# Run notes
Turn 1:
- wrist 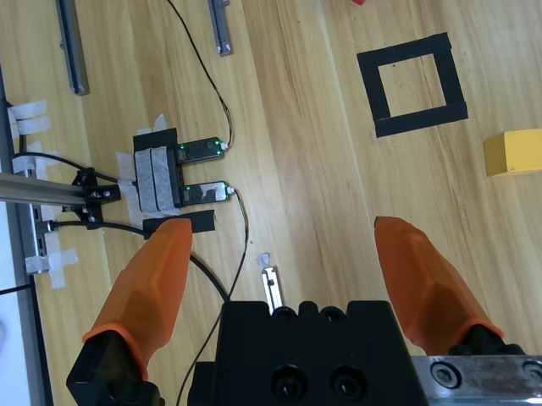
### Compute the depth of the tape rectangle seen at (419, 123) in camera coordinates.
14.7 inches, roughly.

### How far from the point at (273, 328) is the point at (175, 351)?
About 14.2 inches.

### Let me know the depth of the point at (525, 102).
That's 14.2 inches.

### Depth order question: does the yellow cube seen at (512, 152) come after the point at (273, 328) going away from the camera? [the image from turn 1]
yes

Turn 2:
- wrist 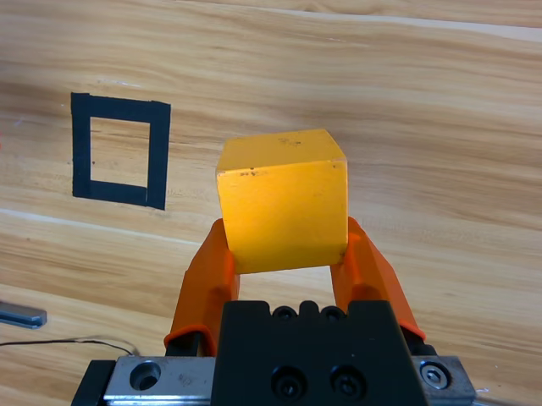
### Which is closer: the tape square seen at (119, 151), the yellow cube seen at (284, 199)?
Closer: the yellow cube

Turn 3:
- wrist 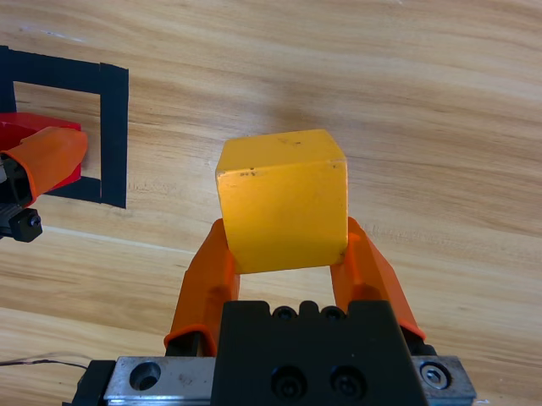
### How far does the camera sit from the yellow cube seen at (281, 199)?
Roughly 4.5 inches.

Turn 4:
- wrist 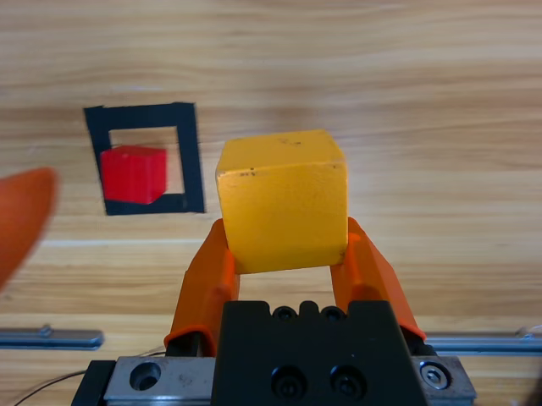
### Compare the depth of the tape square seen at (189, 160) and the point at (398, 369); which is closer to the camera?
I'd say the point at (398, 369).

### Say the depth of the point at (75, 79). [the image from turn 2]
The depth is 12.4 inches.

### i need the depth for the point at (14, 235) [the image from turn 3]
6.3 inches.

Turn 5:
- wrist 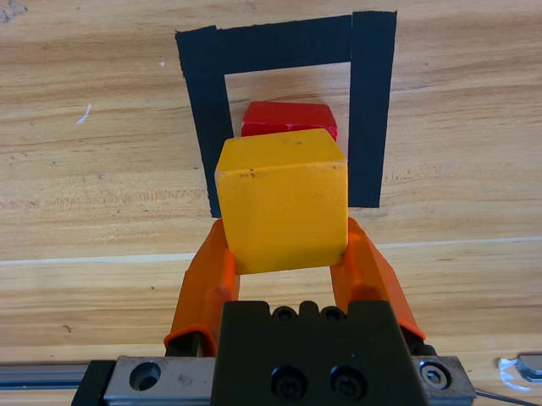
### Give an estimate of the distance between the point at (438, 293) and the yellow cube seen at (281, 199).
It's about 7.1 inches.

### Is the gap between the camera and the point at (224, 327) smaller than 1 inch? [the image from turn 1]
no

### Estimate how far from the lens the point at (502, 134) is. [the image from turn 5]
The camera is 6.8 inches from the point at (502, 134).

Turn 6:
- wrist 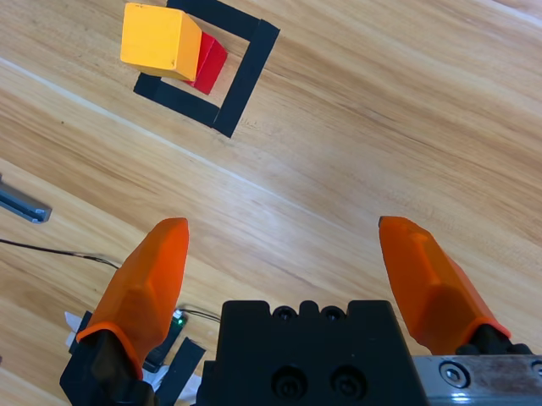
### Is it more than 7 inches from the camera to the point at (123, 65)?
yes

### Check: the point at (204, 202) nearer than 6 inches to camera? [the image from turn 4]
no

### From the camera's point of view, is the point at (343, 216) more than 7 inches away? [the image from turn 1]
yes

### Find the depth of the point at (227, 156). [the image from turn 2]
4.8 inches or so.

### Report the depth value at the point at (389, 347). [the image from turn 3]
Somewhere near 2.8 inches.

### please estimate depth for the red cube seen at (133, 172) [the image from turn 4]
It's about 10.4 inches away.

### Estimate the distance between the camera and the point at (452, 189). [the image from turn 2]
It's roughly 11.3 inches from the lens.

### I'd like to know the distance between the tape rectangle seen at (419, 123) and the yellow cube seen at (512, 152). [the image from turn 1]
Roughly 3.8 inches in a straight line.

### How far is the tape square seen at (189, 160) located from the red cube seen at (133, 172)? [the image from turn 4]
They're about 2.2 inches apart.

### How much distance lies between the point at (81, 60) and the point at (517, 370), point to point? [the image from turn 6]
About 14.7 inches apart.

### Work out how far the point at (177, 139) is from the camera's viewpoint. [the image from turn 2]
Estimated at 12.3 inches.

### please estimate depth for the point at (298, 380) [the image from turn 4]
The depth is 2.6 inches.

